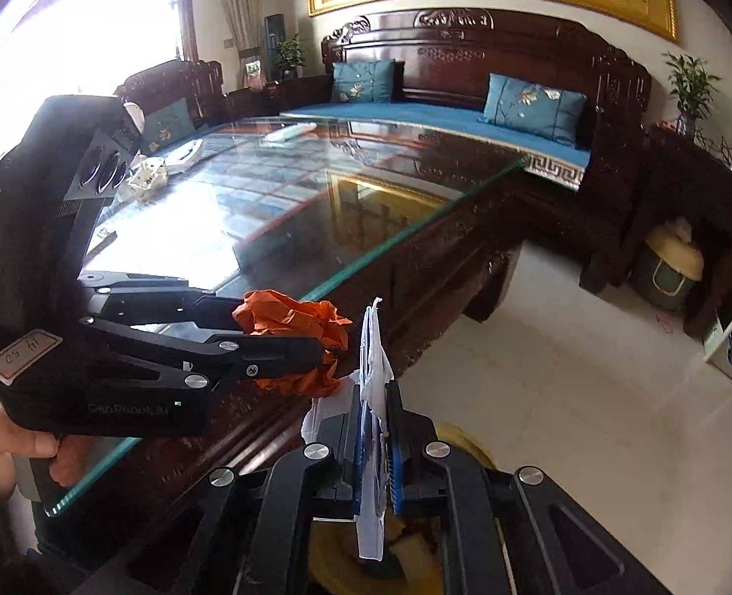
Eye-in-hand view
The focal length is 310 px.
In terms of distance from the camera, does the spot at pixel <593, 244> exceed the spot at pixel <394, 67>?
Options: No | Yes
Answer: No
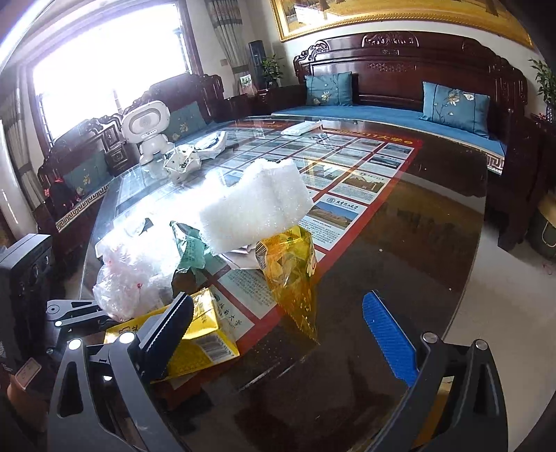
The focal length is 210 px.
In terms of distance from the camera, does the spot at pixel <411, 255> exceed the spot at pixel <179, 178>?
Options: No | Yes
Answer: No
